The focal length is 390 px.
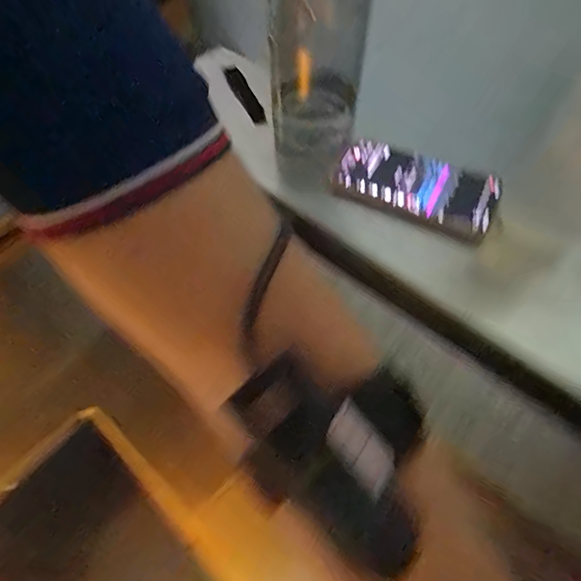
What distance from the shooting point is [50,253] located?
172 mm

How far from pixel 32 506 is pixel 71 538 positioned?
74 mm

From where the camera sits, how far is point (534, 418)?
307 millimetres

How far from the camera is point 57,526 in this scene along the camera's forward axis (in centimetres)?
58.0

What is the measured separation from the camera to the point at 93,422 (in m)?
0.33

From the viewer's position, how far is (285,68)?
1.220 feet

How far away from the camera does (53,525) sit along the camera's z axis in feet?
1.90

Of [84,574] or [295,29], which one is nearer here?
[295,29]

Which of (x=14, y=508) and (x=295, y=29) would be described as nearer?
(x=295, y=29)

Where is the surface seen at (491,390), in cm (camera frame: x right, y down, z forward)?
(16.7, 8.3, 32.4)

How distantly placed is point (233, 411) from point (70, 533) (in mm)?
628

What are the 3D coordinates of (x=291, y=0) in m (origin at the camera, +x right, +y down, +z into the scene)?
(0.001, -0.229, 0.310)

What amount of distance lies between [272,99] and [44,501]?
2.143ft

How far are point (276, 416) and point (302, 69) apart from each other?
0.34 m

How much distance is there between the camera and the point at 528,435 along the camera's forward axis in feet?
1.01

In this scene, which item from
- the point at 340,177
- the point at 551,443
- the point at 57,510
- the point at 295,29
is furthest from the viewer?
the point at 57,510

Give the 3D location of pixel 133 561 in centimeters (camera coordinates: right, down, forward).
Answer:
(-23.6, 40.7, 58.8)

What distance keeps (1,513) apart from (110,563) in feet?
0.56

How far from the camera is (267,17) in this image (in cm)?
33.6

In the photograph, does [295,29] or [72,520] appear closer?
[295,29]

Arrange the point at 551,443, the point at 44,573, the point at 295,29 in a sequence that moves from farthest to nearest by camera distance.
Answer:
the point at 44,573, the point at 295,29, the point at 551,443

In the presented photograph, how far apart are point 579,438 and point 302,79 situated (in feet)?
1.25

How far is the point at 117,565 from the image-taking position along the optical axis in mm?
577
